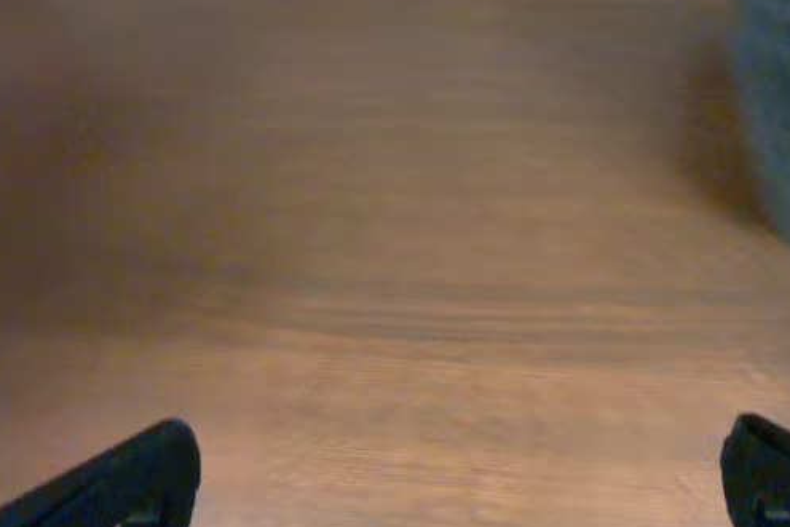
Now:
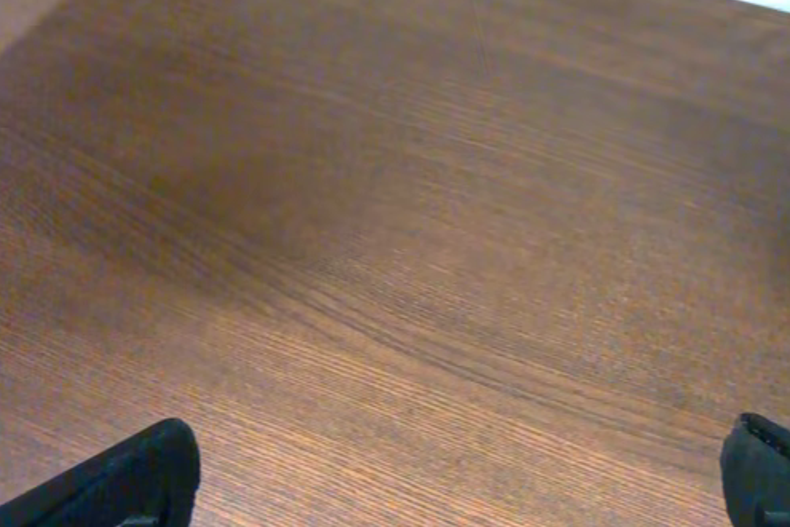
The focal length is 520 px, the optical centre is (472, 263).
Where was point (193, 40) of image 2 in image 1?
[2, 66]
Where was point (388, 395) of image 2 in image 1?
[297, 369]
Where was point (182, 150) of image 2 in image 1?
[24, 187]
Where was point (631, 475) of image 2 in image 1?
[546, 375]
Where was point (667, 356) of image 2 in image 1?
[560, 255]
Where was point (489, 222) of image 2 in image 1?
[360, 173]
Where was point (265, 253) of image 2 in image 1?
[140, 266]
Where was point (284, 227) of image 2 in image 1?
[154, 235]
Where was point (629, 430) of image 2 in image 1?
[537, 334]
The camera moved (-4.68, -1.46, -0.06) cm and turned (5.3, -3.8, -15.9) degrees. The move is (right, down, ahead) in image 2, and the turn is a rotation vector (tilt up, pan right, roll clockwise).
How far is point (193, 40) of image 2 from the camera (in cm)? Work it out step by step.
Match in image 1: (2, 66)
Lens distortion: small
Without the rotation = (2, 66) rotated by (-5.3, 3.8, 15.9) degrees = (135, 22)
Disparity in x = 135 - 193 = -58 px
Pixels from centre = 135 - 472 = -337 px
Depth = (focal length · move right - pixels from centre · move ahead) / disparity = (520 · (-4.68) - (-337) · (-0.06)) / (-58) = (-2433.6 - 20.22) / (-58) = -2453.82 / (-58) = 42.3 cm
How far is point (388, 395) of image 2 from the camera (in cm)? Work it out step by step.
Match in image 1: (297, 369)
Lens distortion: small
Without the rotation = (297, 369) rotated by (-5.3, 3.8, 15.9) degrees = (303, 369)
Disparity in x = 303 - 388 = -85 px
Pixels from centre = 303 - 472 = -169 px
Depth = (focal length · move right - pixels from centre · move ahead) / disparity = (520 · (-4.68) - (-169) · (-0.06)) / (-85) = (-2433.6 - 10.14) / (-85) = -2443.74 / (-85) = 28.7 cm
